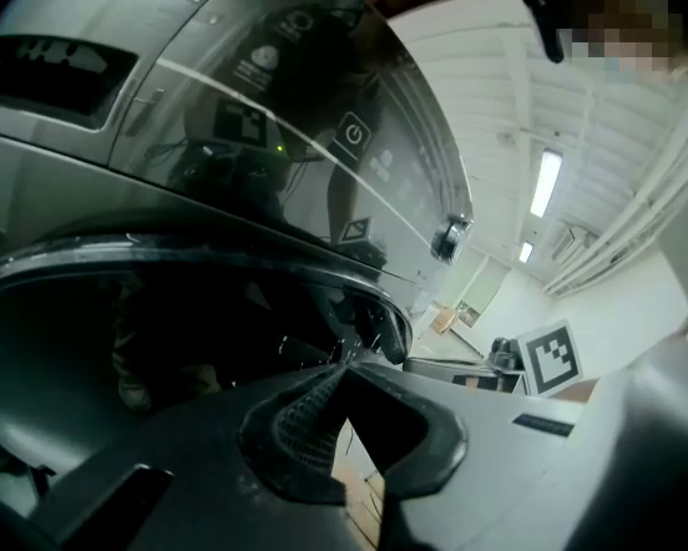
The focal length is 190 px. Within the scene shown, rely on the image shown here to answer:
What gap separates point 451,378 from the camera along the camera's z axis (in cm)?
16.8

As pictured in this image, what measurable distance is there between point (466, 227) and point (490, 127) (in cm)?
256.1

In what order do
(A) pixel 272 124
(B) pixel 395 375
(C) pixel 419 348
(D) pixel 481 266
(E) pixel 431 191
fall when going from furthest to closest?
(D) pixel 481 266, (C) pixel 419 348, (E) pixel 431 191, (B) pixel 395 375, (A) pixel 272 124

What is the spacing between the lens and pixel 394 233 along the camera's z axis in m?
0.139

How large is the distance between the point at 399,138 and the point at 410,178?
3.0cm

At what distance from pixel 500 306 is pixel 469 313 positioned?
2.952ft

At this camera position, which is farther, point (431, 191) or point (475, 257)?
point (475, 257)

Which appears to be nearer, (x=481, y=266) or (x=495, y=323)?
(x=495, y=323)

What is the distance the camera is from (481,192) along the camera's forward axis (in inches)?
110.58

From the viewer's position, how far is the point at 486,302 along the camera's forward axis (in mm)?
4528

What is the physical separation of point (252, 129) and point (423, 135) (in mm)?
110

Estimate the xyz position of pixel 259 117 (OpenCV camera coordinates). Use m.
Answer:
(-0.039, -0.073, 0.067)

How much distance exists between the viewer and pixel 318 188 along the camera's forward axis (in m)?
0.097

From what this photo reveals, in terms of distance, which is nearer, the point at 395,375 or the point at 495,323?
the point at 395,375

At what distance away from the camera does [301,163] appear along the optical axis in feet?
0.280

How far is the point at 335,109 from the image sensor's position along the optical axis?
0.275 ft

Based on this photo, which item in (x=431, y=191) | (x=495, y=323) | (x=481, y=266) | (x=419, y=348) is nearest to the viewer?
(x=431, y=191)

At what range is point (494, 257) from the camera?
470.9cm

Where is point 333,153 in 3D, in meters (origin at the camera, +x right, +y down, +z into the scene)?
(-0.006, -0.068, 0.093)

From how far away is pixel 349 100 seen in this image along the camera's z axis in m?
0.078

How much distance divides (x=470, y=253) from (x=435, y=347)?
3.279 metres

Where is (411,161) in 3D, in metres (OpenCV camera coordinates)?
(0.047, -0.078, 0.113)

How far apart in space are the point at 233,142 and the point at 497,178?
348.6cm
